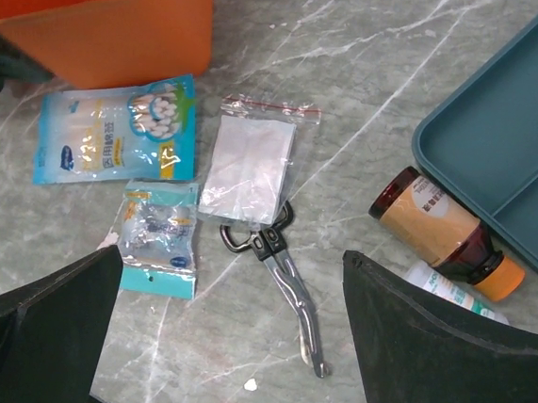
* **gripper opening for the blue packet at (115, 132):** 3.4in.
* **the blue packet at (115, 132) distance from viewpoint:** 14.8in.
* **gripper opening for the brown bottle at (415, 210):** 1.7in.
* **distant one of the small teal packet at (154, 245), the brown bottle at (415, 210):** The small teal packet.
